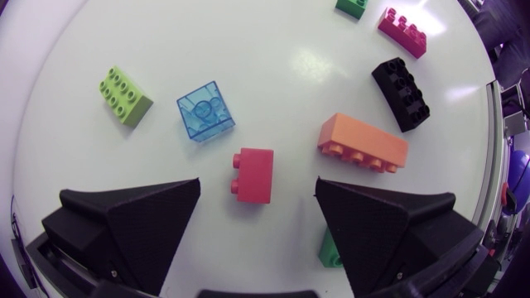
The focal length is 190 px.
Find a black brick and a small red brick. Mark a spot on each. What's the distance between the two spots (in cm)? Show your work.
Black brick: at (402, 82), depth: about 12.3 cm
Small red brick: at (252, 175), depth: about 10.5 cm
Difference across the image: about 14.6 cm
Depth difference = 12.3 - 10.5 = 1.8 cm
Total distance = sqrt(difference across the image^2 + depth difference^2) = sqrt(14.6^2 + 1.8^2) = 14.7 cm
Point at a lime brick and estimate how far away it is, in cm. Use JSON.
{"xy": [125, 96], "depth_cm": 13.2}
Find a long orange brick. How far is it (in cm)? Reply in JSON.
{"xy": [363, 143], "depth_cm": 10.4}
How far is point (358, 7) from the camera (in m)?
0.14
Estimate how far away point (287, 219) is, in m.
0.13
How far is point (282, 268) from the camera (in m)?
0.12
